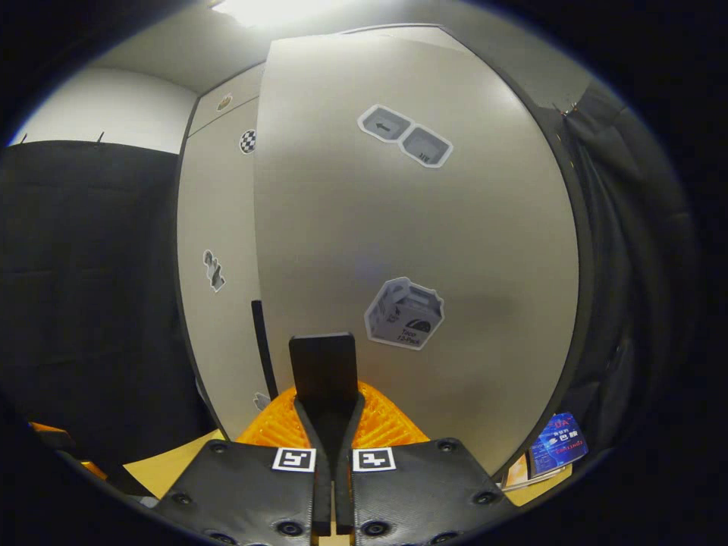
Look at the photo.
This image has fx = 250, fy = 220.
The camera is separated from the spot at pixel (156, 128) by 40.6 in.
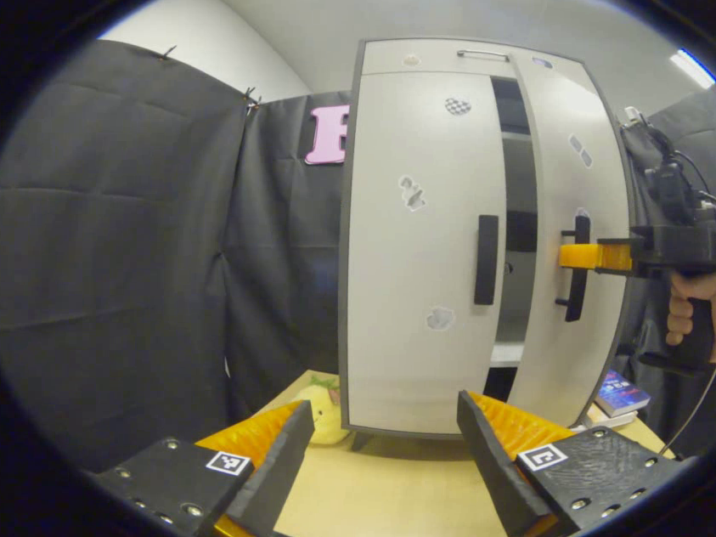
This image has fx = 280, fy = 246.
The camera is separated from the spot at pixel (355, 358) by 18.4 in.
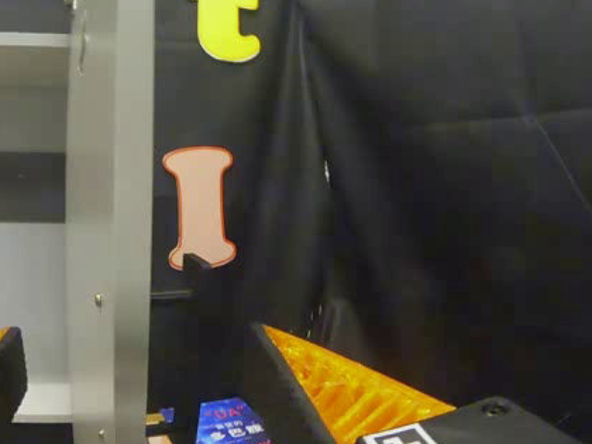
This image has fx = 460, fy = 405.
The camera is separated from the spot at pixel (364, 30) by 35.8 in.
